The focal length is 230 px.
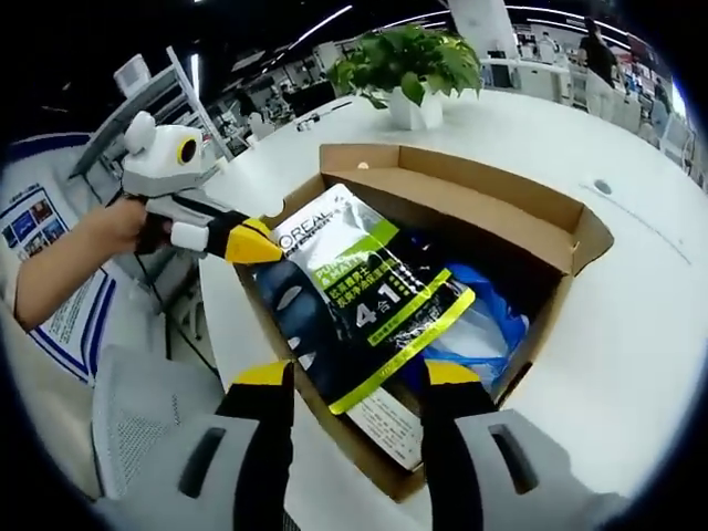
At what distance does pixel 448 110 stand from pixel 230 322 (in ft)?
2.53

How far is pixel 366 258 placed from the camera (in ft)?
0.55

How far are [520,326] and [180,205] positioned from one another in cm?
29.7

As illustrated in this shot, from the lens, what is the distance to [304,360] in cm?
14.4

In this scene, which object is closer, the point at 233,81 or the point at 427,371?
the point at 427,371

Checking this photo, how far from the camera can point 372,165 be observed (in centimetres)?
33.7

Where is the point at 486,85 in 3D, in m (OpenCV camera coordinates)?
(2.352, -3.164, 2.789)

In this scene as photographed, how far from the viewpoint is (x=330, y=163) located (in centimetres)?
29.4

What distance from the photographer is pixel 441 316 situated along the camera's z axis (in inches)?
5.38

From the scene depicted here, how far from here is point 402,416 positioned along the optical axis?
0.352 feet

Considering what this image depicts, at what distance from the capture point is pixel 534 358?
81 millimetres

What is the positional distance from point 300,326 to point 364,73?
52.3 centimetres

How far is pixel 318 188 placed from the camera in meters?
0.29

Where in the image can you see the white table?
(652, 300)

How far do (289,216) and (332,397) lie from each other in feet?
0.74

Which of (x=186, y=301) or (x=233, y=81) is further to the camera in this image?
(x=233, y=81)

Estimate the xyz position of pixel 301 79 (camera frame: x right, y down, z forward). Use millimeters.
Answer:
(-1475, -5013, 4832)

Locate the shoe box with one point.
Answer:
(465, 210)

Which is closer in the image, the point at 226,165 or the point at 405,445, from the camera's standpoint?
the point at 405,445
